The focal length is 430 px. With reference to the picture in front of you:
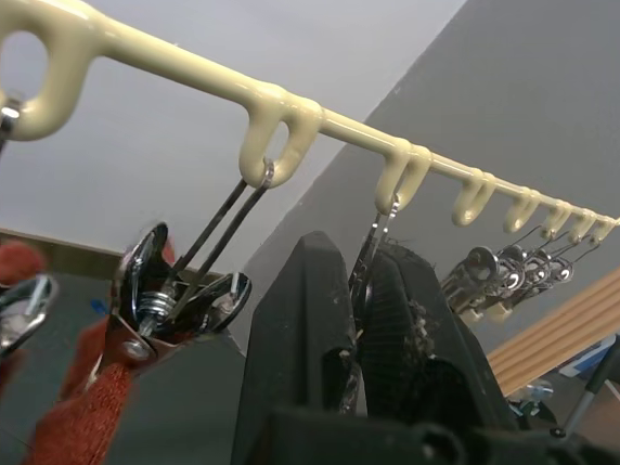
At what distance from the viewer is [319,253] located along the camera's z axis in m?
0.084

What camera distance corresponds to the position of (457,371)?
0.205ft

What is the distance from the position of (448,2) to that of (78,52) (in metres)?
0.977

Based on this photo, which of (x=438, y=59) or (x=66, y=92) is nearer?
(x=66, y=92)

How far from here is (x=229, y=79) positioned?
0.088m

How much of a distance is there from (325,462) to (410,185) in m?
0.085

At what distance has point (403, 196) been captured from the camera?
11.6cm

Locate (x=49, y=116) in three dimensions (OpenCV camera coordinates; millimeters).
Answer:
(-46, -20, 74)

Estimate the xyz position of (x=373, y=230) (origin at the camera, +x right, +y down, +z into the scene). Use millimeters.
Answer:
(15, -1, 102)

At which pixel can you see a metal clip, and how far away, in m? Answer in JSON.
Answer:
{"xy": [370, 252], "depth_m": 0.093}

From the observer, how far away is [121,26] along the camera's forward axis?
0.262ft

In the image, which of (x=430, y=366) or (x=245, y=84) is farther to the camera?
(x=245, y=84)

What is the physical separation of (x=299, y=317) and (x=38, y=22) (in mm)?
63

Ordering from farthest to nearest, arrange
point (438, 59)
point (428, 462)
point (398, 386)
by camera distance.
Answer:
point (438, 59)
point (398, 386)
point (428, 462)

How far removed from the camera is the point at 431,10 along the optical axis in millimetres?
873

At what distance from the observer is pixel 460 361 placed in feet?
0.209

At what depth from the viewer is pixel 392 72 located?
0.958 metres

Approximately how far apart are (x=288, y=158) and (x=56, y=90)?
0.051m
